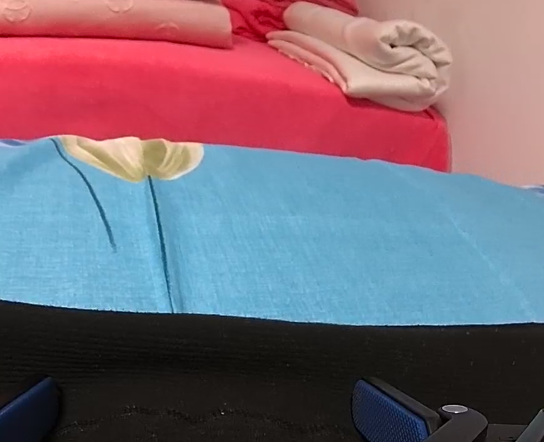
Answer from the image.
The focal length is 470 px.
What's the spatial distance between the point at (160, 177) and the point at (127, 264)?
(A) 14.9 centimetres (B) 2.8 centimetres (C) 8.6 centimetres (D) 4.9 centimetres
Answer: C
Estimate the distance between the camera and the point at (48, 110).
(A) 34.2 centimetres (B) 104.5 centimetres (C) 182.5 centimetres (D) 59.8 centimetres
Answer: D
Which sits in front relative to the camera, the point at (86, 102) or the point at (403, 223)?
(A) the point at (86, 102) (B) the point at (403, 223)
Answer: B
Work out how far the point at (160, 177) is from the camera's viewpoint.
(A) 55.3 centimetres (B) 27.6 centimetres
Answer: B
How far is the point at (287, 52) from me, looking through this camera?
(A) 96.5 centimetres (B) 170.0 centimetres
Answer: A
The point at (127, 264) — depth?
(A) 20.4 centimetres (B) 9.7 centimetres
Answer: A
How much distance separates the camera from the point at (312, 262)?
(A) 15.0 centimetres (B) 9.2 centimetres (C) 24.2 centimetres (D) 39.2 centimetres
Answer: C
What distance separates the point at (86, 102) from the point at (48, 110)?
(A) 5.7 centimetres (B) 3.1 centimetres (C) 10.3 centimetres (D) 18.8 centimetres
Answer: A
